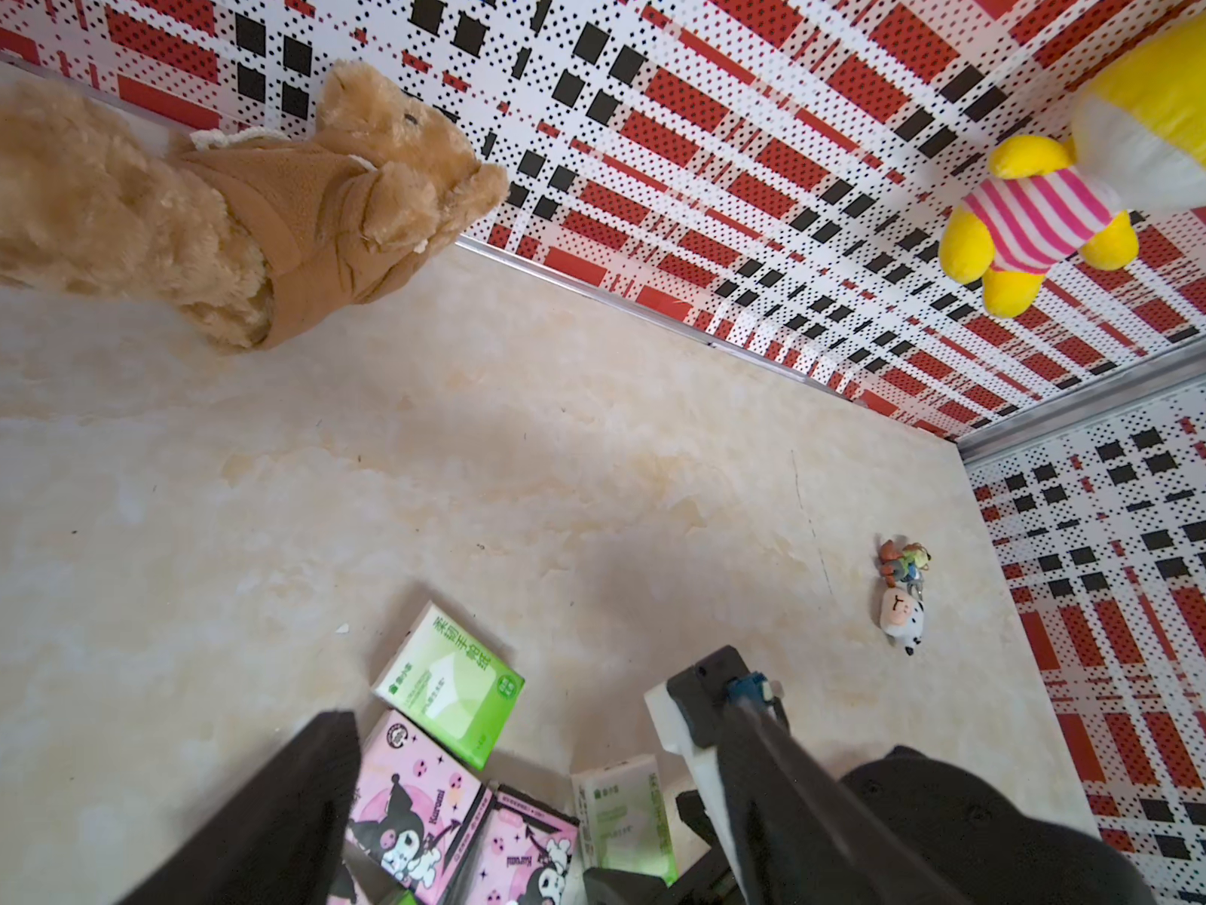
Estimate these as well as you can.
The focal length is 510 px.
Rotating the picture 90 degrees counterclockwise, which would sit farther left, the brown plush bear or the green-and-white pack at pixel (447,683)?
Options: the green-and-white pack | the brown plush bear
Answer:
the brown plush bear
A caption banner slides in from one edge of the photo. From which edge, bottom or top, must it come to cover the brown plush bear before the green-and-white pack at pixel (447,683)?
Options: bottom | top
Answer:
top
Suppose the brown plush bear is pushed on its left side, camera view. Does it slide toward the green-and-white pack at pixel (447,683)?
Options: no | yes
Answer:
yes
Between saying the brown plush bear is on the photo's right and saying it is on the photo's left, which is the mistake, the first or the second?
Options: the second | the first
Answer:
the first
